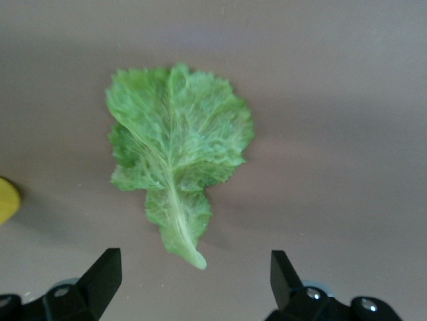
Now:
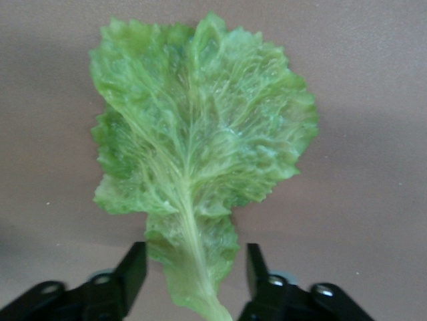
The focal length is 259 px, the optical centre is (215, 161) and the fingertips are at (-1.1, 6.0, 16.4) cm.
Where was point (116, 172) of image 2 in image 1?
[125, 163]
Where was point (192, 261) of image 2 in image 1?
[176, 221]
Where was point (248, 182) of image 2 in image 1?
[215, 169]
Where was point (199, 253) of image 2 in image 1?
[180, 216]
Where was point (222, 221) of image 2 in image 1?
[198, 195]
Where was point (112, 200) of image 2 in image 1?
[122, 182]
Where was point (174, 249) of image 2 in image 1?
[165, 214]
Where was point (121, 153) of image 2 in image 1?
[127, 150]
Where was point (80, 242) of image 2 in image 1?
[102, 212]
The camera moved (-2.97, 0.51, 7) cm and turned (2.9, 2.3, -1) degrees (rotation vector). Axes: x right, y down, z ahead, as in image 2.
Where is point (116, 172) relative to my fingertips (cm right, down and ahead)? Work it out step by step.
In image 1: (125, 163)
Lens distortion: small
Corrected for the turn = (125, 163) rotated by (-2.9, -2.3, 1) degrees = (113, 175)
Shift in x = 113 - 116 = -3 px, too small to triangulate
Estimated depth ~ 14.6 cm
Right of the camera = (x - centre x) * depth / focal length = (116 - 215) * 14.6 / 259 = -5.6 cm
Down from the camera = (y - centre y) * depth / focal length = (172 - 161) * 14.6 / 259 = 0.6 cm
Offset = (right, down, depth) - fingertips = (-5.6, 0.6, 14.6) - (-1.1, 6.0, 16.4) = (-4.5, -5.4, -1.8) cm
Between the fingers? no
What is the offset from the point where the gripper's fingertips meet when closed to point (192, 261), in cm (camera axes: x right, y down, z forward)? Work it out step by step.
In image 1: (176, 221)
Lens distortion: small
Corrected for the turn = (176, 221) rotated by (-2.9, -2.3, 1) degrees = (164, 235)
Shift in x = 164 - 192 = -28 px
Pixels from centre = 164 - 215 = -51 px
Depth = (focal length * move right - pixels from centre * move ahead) / shift = (259 * (-2.97) - (-51) * 7) / (-28) = (-769.23 - (-357)) / (-28) = -412.23 / (-28) = 14.7 cm
Right of the camera = (x - centre x) * depth / focal length = (192 - 215) * 14.7 / 259 = -1.3 cm
Down from the camera = (y - centre y) * depth / focal length = (261 - 161) * 14.7 / 259 = 5.7 cm
Offset = (right, down, depth) - fingertips = (-1.3, 5.7, 14.7) - (-1.1, 6.0, 16.4) = (-0.2, -0.3, -1.7) cm
Between the fingers? yes
